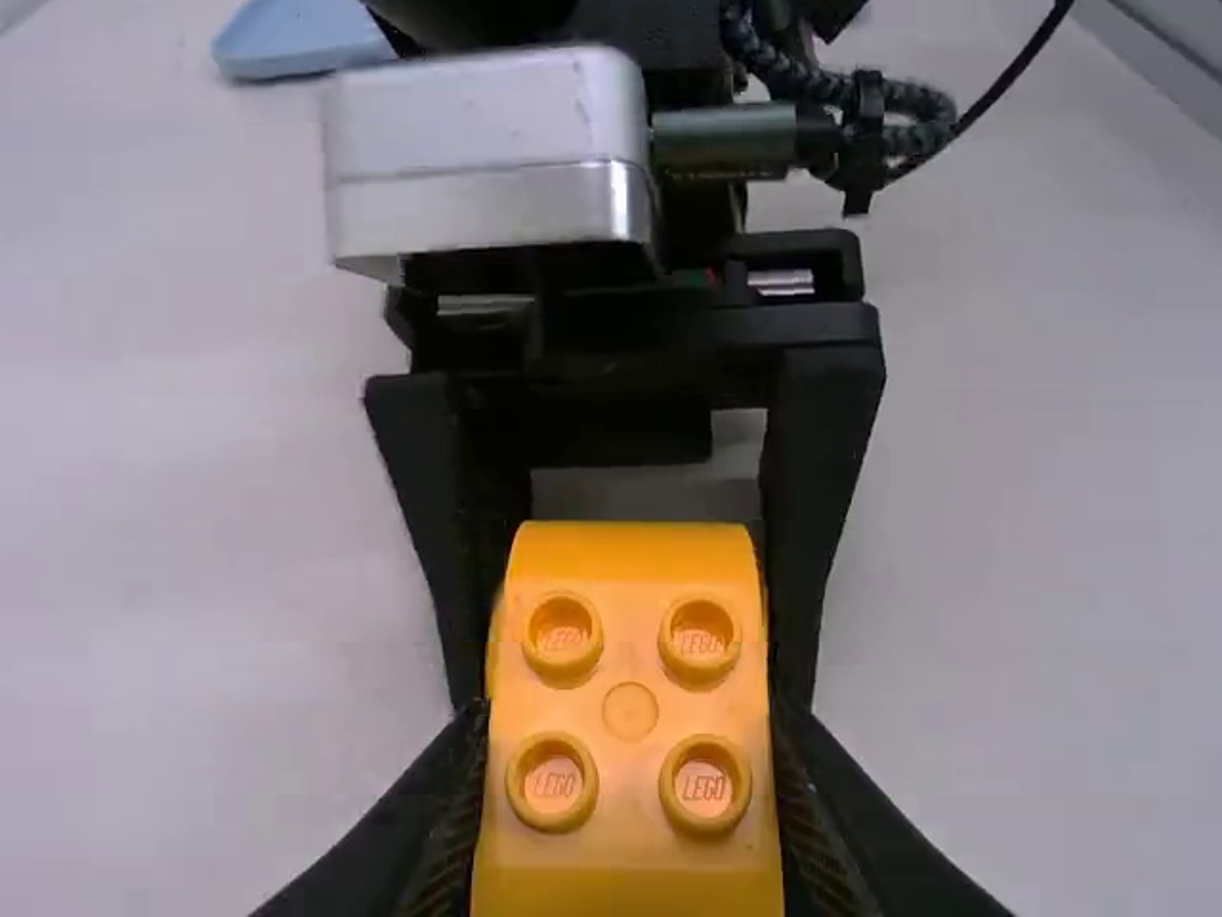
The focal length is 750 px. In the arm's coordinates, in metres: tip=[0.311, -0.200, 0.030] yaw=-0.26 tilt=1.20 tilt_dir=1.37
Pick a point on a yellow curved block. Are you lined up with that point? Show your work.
Yellow curved block: pixel (631, 707)
Spot straight below the gripper: (631, 736)
Error right in the image ≈ 0.001 m
Error up in the image ≈ -0.002 m
Image right, in the arm's axes = (cos(yaw), sin(yaw)) = (cos(-0.26), sin(-0.26)) = (0.966, -0.257)
Image up, in the arm's axes = (-sin(yaw), cos(yaw)) = (0.257, 0.966)
Move = error right × image right + error up × image up = 0.001 × (0.966, -0.257) + (-0.002) × (0.257, 0.966) = (0.000, -0.002) m
Goal = tip + move = (0.311, -0.200) + (0.000, -0.002) = (0.311, -0.202) m
Length of the move = √(0.000² + (-0.002)²) = 0.002 m
Lined up (within 0.02 m)? 0.002 < 0.02, so yes
